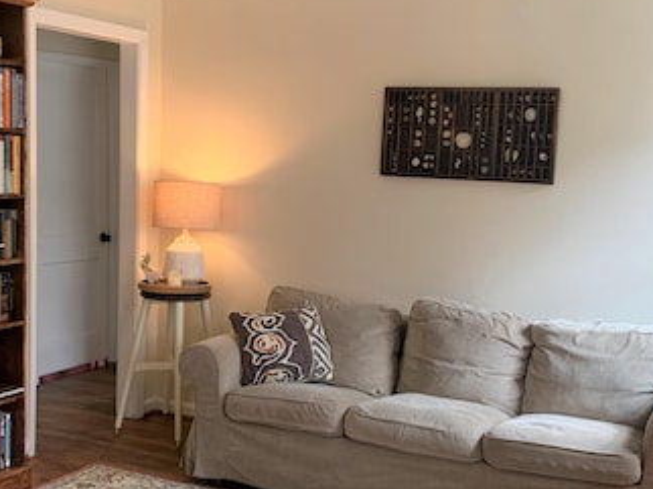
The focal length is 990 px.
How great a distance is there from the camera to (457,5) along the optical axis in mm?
4900

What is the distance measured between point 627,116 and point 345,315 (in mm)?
1570

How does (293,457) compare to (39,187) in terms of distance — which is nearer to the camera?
(293,457)

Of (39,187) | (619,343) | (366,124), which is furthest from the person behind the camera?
(39,187)

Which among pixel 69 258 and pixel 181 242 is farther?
pixel 69 258

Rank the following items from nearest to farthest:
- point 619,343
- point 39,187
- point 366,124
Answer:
1. point 619,343
2. point 366,124
3. point 39,187

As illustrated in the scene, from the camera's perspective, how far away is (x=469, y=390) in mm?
4458

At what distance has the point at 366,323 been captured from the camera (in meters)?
4.78

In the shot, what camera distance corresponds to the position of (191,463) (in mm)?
4521

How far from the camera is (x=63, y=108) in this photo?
21.4 feet

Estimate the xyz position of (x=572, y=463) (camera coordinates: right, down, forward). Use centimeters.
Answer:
(92, 83, 379)

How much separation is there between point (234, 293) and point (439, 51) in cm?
172

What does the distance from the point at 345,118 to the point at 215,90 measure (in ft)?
2.64

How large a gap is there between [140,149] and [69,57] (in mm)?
1377

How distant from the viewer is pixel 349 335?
4.77 m

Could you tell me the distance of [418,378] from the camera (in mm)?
4594

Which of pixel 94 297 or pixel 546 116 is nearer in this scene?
pixel 546 116

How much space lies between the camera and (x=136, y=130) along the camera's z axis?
18.1 ft

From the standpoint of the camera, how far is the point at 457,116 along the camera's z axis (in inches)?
192

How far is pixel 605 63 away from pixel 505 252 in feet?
3.17

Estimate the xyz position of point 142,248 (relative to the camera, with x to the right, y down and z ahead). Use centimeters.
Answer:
(-105, 2, 558)

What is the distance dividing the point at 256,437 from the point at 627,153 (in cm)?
210

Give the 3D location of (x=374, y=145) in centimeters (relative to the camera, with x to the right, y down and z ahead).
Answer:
(24, -51, 512)
